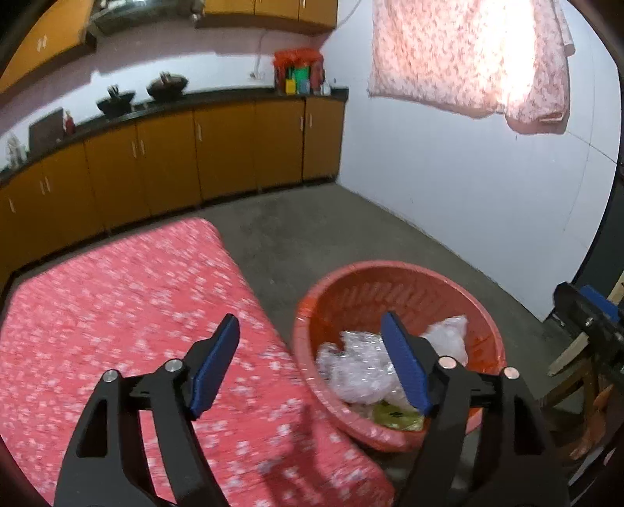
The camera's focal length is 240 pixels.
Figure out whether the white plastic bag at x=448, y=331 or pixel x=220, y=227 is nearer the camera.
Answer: white plastic bag at x=448, y=331
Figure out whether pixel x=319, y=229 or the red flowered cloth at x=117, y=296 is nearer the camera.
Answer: red flowered cloth at x=117, y=296
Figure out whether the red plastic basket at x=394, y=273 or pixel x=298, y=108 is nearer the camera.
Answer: red plastic basket at x=394, y=273
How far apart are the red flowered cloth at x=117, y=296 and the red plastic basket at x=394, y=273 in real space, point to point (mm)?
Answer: 429
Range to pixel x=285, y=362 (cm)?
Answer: 22.2
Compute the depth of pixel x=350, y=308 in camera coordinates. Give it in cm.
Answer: 37.4
